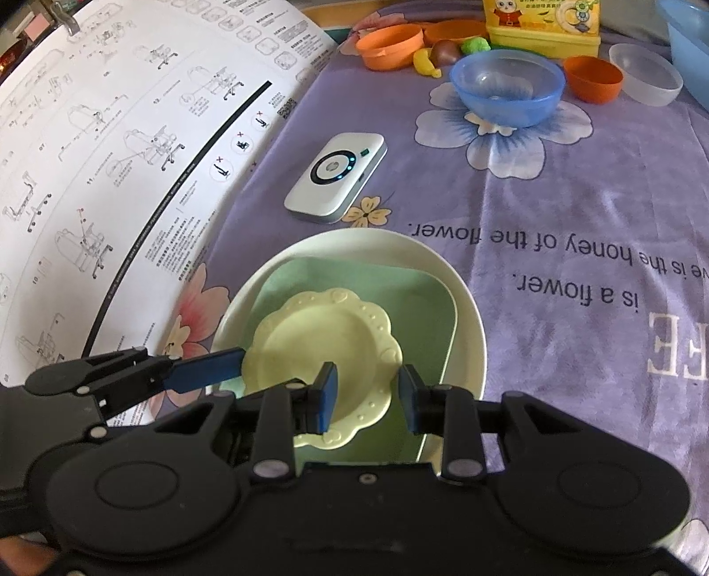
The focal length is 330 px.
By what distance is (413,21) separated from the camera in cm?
38.3

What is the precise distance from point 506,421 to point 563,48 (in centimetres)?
42.4

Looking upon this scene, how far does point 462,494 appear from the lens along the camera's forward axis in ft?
0.161

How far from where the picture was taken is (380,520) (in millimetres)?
44

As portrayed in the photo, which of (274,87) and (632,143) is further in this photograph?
(274,87)

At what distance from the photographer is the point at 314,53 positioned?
0.469 metres

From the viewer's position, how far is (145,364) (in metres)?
0.151

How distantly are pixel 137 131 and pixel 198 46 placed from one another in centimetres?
17.6

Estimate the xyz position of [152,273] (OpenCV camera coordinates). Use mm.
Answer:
(-242, -24, 316)

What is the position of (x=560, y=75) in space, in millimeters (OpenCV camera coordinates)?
(169, -190, 202)

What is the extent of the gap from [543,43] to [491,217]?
27.8 cm

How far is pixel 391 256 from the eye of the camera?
213mm

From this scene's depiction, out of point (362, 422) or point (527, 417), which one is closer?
point (527, 417)

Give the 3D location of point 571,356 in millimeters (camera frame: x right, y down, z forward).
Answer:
(118, 36, 162)

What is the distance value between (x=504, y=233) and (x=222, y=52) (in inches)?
18.75

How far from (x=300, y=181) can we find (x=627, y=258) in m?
0.271

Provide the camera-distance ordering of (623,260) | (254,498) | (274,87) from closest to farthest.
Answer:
1. (254,498)
2. (623,260)
3. (274,87)

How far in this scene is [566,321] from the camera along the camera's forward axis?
0.562 feet

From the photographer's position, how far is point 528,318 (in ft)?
0.593

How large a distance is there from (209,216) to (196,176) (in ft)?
0.182

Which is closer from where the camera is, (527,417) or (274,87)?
(527,417)

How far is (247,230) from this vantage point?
0.995 feet

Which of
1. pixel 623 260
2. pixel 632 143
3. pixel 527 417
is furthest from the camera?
pixel 632 143
